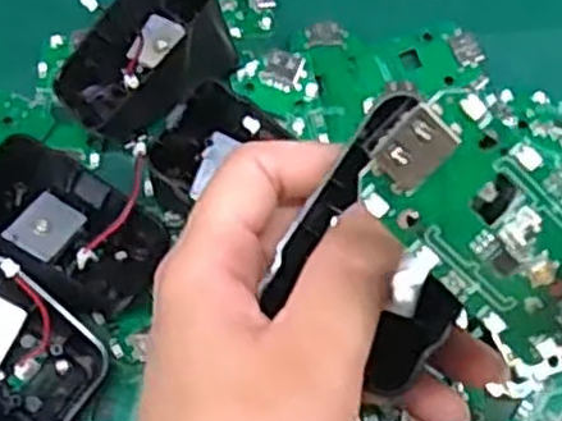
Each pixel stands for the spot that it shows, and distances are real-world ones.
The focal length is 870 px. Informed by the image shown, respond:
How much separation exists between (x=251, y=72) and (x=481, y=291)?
7.23 inches

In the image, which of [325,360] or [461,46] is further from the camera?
[461,46]

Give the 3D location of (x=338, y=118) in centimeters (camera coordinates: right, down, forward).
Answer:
(2.2, -3.6, 34.3)

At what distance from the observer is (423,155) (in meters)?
0.160

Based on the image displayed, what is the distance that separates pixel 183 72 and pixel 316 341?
15.8cm

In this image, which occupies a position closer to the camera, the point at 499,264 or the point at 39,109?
the point at 499,264

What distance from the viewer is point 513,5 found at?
14.36 inches

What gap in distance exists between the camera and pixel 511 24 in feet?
1.190

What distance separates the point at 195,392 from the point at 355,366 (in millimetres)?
36

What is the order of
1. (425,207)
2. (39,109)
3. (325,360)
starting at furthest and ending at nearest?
1. (39,109)
2. (325,360)
3. (425,207)

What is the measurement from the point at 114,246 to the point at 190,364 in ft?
0.396

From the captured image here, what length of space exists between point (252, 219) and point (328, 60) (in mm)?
144

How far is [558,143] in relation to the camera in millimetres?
344

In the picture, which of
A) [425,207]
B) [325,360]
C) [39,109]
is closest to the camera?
[425,207]

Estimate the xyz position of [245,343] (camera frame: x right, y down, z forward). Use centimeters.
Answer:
(-0.8, 3.0, 19.4)

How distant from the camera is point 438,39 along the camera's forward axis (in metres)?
0.358

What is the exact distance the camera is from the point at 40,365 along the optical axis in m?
0.299

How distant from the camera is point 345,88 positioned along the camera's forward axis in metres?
0.347

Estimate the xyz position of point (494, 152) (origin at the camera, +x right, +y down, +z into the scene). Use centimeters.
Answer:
(4.0, -1.1, 16.6)

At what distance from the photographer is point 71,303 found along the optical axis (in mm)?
293

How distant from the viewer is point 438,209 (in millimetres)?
168

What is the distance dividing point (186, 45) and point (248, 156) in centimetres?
10.3
